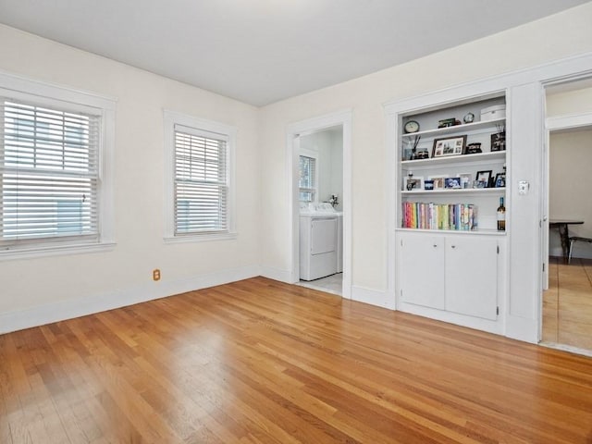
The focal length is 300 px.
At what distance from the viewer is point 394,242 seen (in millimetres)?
3295

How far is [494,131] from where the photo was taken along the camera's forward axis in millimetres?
2951

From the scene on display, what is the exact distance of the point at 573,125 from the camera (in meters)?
4.20

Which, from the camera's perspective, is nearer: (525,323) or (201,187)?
(525,323)

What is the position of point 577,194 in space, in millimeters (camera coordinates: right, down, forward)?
(6021, -583, 6488)

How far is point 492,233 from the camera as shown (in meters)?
2.68

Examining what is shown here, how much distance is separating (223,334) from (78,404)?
1.12 m

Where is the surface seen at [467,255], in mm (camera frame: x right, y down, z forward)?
(1593, 313, 2818)

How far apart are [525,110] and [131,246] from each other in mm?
4045

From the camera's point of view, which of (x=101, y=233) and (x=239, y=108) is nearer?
(x=101, y=233)

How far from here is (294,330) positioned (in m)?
2.71

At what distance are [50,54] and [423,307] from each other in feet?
14.3

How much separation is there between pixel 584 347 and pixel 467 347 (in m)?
0.89

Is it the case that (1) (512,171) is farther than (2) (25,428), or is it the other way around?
(1) (512,171)

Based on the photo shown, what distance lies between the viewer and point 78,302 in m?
3.03

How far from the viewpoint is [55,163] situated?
9.48ft

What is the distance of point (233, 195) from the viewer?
4461 millimetres

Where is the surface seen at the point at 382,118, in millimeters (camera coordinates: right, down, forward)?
(957, -1141, 3357)

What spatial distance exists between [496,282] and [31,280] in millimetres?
4169

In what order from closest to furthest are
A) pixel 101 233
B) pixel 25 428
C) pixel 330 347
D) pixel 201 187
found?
1. pixel 25 428
2. pixel 330 347
3. pixel 101 233
4. pixel 201 187

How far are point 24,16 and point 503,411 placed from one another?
436 cm

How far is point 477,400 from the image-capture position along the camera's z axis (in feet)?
5.67

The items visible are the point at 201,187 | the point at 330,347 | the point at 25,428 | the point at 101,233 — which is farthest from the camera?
the point at 201,187
